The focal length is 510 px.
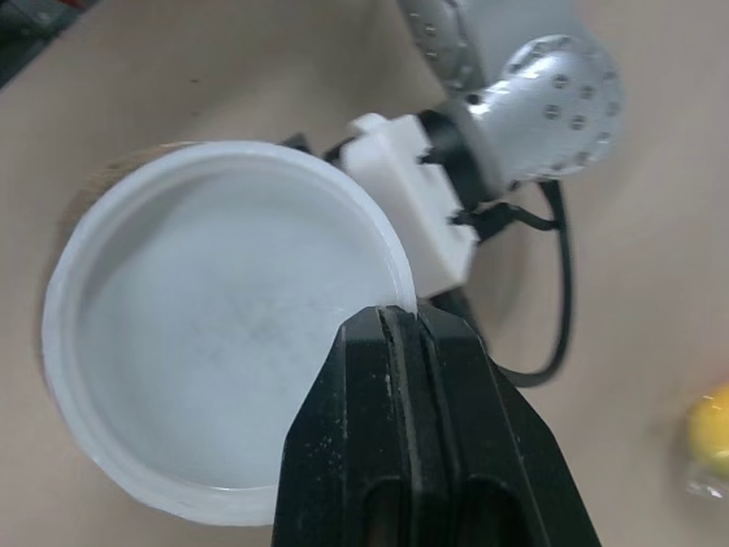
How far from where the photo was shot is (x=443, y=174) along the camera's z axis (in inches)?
7.43

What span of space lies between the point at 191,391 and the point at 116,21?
198 mm

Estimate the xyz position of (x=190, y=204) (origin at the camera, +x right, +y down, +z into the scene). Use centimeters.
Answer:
(-3.4, -1.4, 10.0)

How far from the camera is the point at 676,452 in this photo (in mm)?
322

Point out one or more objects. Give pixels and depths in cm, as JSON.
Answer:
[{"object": "lid", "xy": [229, 324], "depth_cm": 10.7}]

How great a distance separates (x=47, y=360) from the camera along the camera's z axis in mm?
88

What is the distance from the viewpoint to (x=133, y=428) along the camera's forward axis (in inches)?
3.77

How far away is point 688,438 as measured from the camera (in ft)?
1.068

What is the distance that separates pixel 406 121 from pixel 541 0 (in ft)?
0.240

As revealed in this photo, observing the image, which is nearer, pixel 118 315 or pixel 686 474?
pixel 118 315

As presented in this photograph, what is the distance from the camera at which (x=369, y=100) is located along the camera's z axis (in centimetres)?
26.2

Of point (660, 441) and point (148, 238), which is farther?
point (660, 441)

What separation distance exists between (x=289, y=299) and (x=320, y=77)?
18.0cm

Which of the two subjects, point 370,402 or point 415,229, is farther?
point 415,229

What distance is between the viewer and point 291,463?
60 mm

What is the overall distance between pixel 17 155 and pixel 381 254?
0.625ft

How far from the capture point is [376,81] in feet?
0.866

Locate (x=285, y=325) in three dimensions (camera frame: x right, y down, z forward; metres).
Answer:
(-0.017, 0.011, 0.108)
